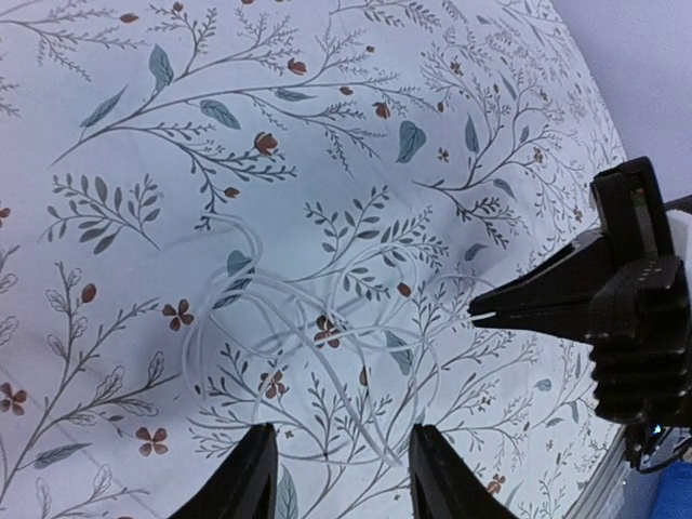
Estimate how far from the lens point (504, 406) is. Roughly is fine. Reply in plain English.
Point (504, 406) sits 22cm from the camera.
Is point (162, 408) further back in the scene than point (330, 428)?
no
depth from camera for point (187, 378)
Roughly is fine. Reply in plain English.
Point (187, 378) is at a depth of 14cm.
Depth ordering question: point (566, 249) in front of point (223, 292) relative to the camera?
no
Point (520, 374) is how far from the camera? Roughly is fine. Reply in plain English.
From the lens, point (520, 374) is about 23cm away.
